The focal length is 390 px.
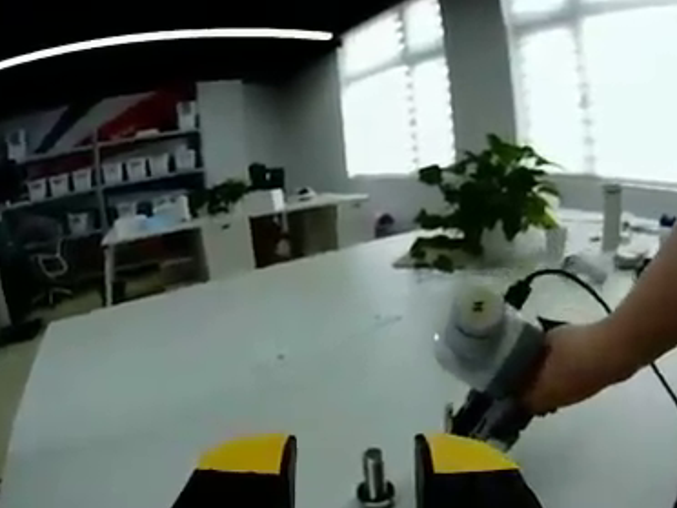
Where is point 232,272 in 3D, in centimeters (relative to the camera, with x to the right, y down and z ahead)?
(-88.8, 14.8, 312.6)

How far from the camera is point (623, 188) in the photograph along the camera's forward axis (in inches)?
78.08

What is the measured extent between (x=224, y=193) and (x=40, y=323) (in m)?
2.42

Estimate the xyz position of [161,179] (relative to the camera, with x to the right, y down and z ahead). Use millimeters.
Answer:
(-2545, -1080, 5037)

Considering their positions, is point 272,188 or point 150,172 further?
point 150,172

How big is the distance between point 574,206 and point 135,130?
5480 mm

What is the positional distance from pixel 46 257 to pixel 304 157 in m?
3.93

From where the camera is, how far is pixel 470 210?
967 millimetres

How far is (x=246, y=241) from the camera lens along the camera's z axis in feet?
10.42

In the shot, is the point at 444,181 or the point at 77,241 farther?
the point at 77,241

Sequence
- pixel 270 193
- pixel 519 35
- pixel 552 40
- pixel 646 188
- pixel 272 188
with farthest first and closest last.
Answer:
pixel 272 188 > pixel 270 193 > pixel 519 35 > pixel 552 40 > pixel 646 188

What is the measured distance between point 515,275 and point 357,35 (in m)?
4.19

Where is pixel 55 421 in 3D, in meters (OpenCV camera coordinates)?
(-0.444, 0.254, 0.435)

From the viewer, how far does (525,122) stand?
8.250ft

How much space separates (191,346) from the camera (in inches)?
27.47

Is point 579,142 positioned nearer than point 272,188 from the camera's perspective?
Yes

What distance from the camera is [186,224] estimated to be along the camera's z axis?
9.937 feet

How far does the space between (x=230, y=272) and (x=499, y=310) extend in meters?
3.05

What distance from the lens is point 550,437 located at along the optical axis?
349mm

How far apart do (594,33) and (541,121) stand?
0.80 metres

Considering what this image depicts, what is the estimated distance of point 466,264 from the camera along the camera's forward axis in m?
1.05

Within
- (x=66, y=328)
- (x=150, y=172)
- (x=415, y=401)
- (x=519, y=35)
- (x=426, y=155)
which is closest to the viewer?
(x=415, y=401)

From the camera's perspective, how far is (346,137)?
4.68 meters
